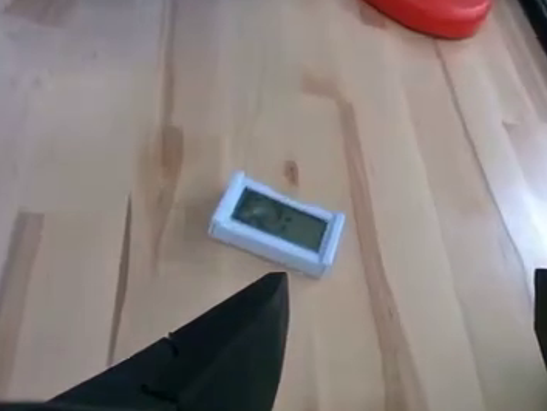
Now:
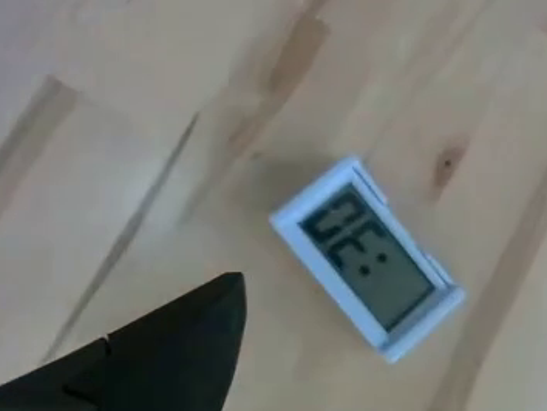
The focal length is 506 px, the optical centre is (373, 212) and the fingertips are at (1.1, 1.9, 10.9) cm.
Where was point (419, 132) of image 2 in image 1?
[265, 159]
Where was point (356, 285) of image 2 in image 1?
[283, 235]
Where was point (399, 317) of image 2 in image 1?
[319, 242]
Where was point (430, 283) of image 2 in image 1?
[323, 221]
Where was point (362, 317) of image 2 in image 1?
[298, 251]
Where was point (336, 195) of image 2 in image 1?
[242, 195]
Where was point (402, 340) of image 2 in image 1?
[328, 250]
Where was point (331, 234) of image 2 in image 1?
[252, 216]
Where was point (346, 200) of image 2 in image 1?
[249, 195]
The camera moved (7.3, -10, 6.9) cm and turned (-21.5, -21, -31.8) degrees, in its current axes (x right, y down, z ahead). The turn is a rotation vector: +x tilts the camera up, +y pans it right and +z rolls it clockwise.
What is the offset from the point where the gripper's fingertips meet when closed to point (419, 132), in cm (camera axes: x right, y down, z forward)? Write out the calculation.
In image 1: (265, 159)
Lens distortion: small
Without the rotation = (265, 159) rotated by (21.5, 21, 31.8) degrees = (552, -47)
Parallax in y = -47 − 132 = -179 px
Pixels from centre = -47 − 212 = -259 px
Depth = (focal length × move down − pixels from centre × move ahead) ÷ parallax = (506 × (-10) − (-259) × 6.9) ÷ (-179) = (-5060 − (-1787.1)) ÷ (-179) = -3272.9 ÷ (-179) = 18.3 cm
Right of the camera = (x − centre x) × depth ÷ focal length = (419 − 373) × 18.3 ÷ 506 = 1.7 cm
Down from the camera = (y − centre y) × depth ÷ focal length = (132 − 212) × 18.3 ÷ 506 = -2.9 cm
From the fingertips = (right, down, depth) − fingertips = (1.7, -2.9, 18.3) − (1.1, 1.9, 10.9) = (0.6, -4.8, 7.4) cm
Would closing now pinch that exact spot? no
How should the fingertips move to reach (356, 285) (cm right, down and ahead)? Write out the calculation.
In image 1: (283, 235)
Lens distortion: small
Without the rotation = (283, 235) rotated by (21.5, 21, 31.8) degrees = (520, 44)
Parallax in y = 44 − 285 = -241 px
Pixels from centre = 44 − 212 = -168 px
Depth = (focal length × move down − pixels from centre × move ahead) ÷ parallax = (506 × (-10) − (-168) × 6.9) ÷ (-241) = (-5060 − (-1159.2)) ÷ (-241) = -3900.8 ÷ (-241) = 16.2 cm
Right of the camera = (x − centre x) × depth ÷ focal length = (356 − 373) × 16.2 ÷ 506 = -0.5 cm
Down from the camera = (y − centre y) × depth ÷ focal length = (285 − 212) × 16.2 ÷ 506 = 2.3 cm
From the fingertips = (right, down, depth) − fingertips = (-0.5, 2.3, 16.2) − (1.1, 1.9, 10.9) = (-1.6, 0.4, 5.3) cm
Would closing now pinch that exact spot? no
